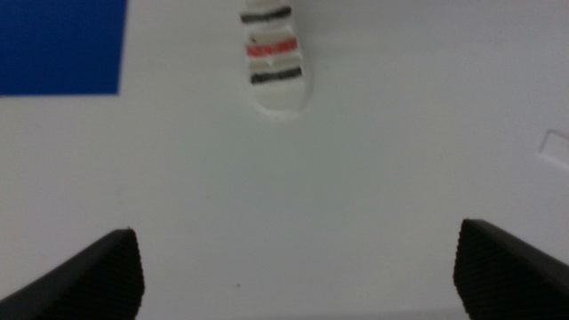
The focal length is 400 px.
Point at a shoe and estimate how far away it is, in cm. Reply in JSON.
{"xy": [276, 62], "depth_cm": 30.7}
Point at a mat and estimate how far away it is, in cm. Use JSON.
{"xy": [58, 44], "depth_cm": 35.9}
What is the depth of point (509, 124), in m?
0.330
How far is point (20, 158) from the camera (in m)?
0.344
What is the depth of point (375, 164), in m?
0.329
